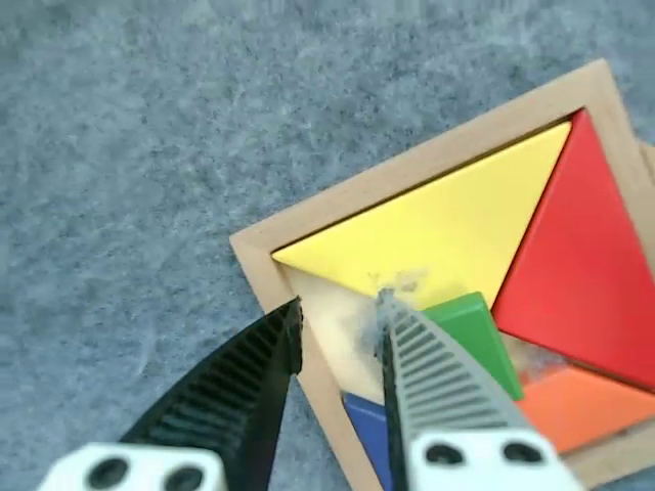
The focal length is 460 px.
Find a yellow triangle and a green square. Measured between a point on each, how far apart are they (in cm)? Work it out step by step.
Yellow triangle: pixel (440, 226), depth ≈ 13.7 cm
Green square: pixel (480, 325), depth ≈ 12.6 cm
Offset across the image ≈ 2.9 cm
Depth offset = 13.7 - 12.6 = 1.1 cm
Straight-line distance = √(offset across the image² + depth offset²) = √(2.9² + 1.1²) = 3.1 cm
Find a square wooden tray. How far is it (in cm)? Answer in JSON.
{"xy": [409, 169], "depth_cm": 13.6}
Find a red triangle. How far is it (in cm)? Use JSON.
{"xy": [573, 247], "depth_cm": 13.4}
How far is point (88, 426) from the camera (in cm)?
16.5
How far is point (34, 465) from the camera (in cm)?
16.9
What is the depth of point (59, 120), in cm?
15.0
